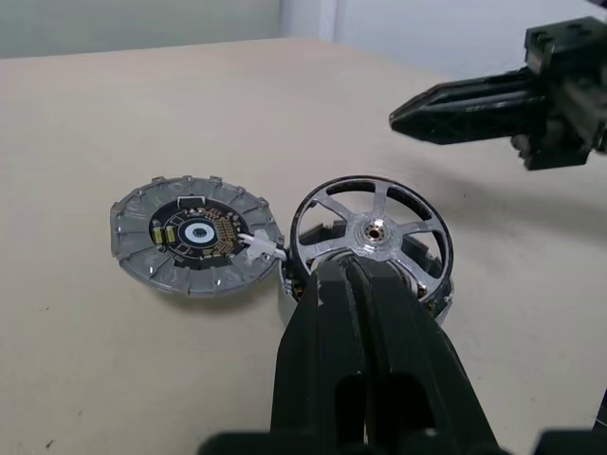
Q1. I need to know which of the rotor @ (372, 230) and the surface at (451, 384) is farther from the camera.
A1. the rotor @ (372, 230)

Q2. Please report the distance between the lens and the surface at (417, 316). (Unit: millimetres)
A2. about 70 mm

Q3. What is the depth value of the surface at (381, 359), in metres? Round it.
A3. about 0.06 m

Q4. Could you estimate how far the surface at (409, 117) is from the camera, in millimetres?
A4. about 198 mm

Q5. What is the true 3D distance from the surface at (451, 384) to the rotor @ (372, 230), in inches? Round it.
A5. about 4 in

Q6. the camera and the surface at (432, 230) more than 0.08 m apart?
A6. yes

